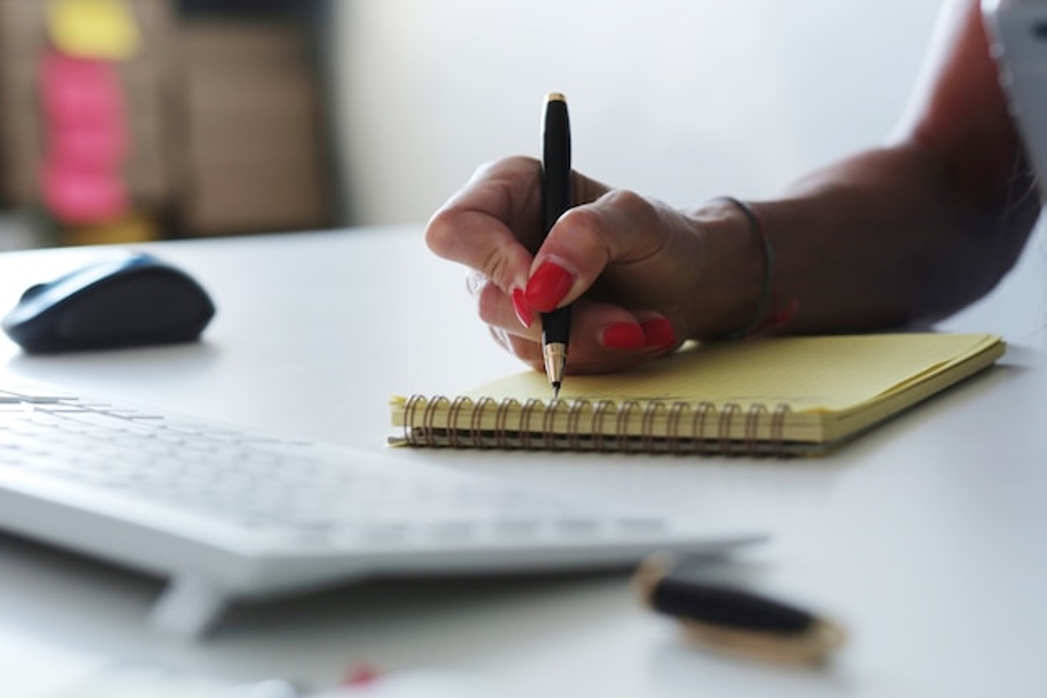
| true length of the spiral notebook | 8.7 inches |
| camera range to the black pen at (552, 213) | 35.9 inches |
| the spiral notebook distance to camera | 32.3 inches |
